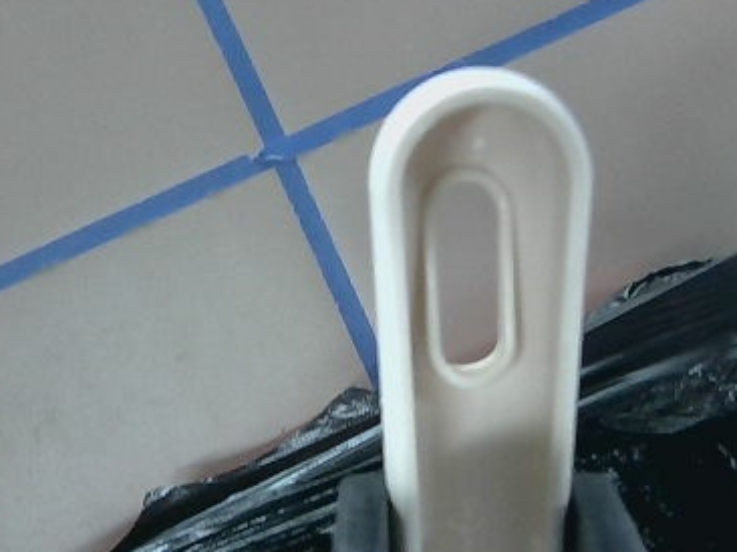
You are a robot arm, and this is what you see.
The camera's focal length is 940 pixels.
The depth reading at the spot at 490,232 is 40 centimetres.
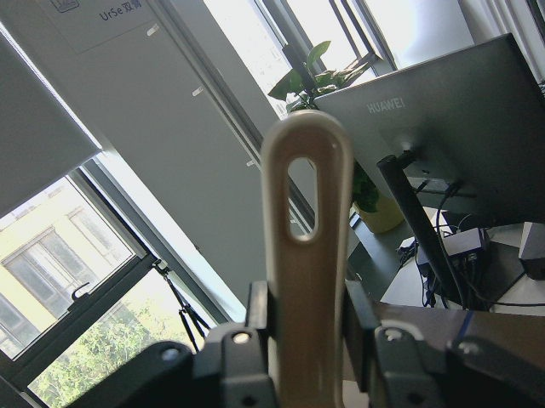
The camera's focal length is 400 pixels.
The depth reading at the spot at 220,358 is 10 centimetres.
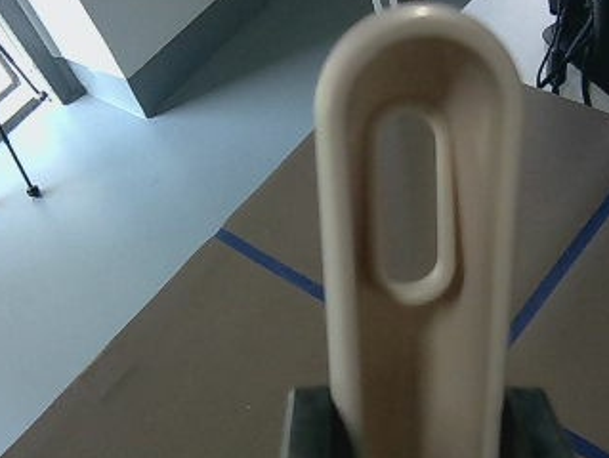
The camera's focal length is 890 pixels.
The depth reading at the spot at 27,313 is 175 centimetres.
